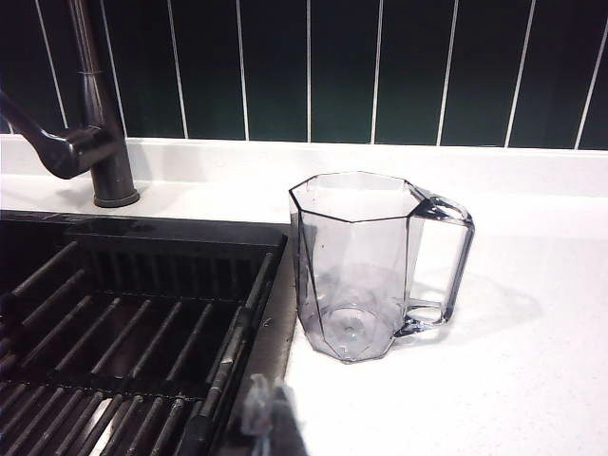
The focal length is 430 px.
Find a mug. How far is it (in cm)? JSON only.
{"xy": [383, 244], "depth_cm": 22.7}
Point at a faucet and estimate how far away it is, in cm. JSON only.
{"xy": [93, 146], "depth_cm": 43.5}
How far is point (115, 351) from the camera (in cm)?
37.2
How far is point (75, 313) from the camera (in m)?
0.40
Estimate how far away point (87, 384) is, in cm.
33.9
